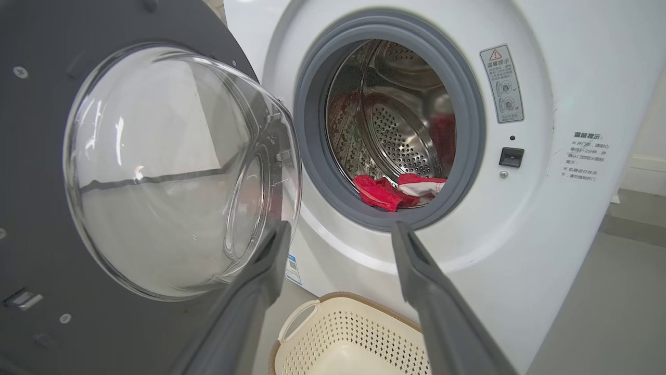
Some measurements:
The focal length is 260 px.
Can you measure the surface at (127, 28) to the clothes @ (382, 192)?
44.3 cm

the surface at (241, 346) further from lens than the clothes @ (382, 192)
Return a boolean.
false

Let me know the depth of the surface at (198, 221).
25.6 cm

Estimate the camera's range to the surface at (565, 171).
25.5 cm

